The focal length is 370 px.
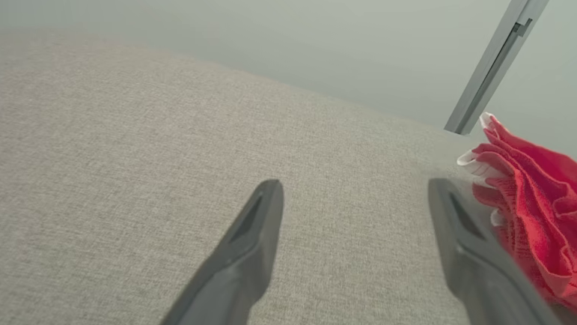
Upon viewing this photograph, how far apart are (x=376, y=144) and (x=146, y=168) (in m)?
0.20

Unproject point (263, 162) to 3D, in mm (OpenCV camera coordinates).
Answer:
(-18, 0, 291)

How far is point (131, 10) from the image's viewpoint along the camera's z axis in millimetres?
701

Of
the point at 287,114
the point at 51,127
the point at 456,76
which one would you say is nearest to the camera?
the point at 51,127

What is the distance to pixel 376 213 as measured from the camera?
0.27 metres

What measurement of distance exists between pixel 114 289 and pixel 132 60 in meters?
0.28

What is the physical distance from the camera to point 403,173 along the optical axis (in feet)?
1.05

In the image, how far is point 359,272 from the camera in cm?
22.0

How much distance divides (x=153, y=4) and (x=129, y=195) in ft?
1.82

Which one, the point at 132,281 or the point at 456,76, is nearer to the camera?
the point at 132,281

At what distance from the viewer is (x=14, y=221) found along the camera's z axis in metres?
0.21

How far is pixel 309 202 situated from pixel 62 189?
145 millimetres

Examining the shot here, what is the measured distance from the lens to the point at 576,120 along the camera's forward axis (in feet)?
2.29

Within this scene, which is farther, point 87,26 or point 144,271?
point 87,26

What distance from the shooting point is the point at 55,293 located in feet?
0.61

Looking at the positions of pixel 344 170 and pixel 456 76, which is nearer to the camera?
pixel 344 170

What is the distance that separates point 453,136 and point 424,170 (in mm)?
129

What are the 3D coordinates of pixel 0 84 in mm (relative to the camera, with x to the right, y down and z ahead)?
(-217, -60, 318)

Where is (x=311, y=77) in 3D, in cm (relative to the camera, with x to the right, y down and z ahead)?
(4.6, -16.6, 72.4)

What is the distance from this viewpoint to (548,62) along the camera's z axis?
0.65m

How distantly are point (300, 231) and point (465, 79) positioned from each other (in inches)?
23.85

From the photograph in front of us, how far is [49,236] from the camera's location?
0.686ft

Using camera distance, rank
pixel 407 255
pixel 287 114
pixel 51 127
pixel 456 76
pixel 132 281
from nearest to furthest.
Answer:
pixel 132 281
pixel 407 255
pixel 51 127
pixel 287 114
pixel 456 76
